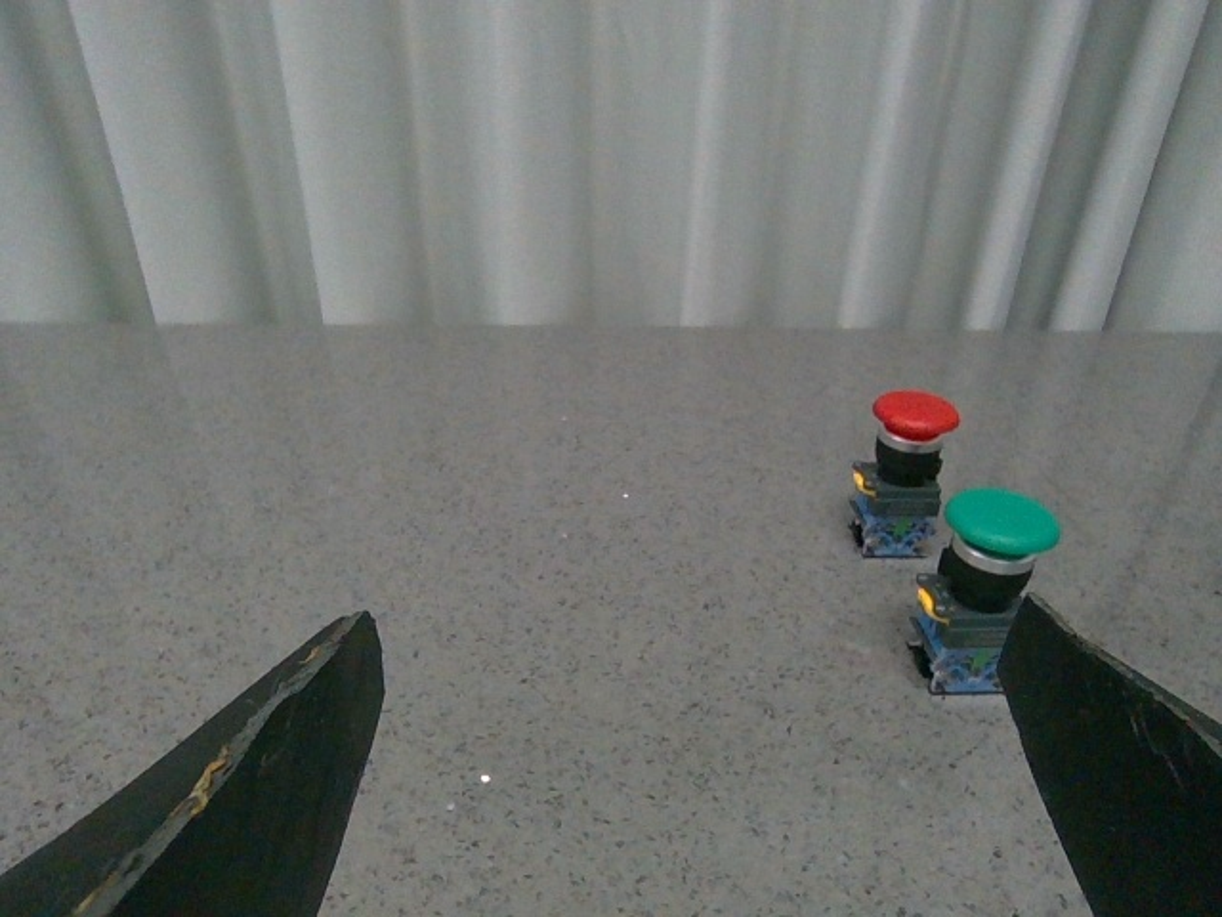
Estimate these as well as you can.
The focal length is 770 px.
[request] How broad is the green-capped button?
[reply] 1.4 in
[request] What's the distance from my viewpoint to the green-capped button?
[reply] 10.5 in
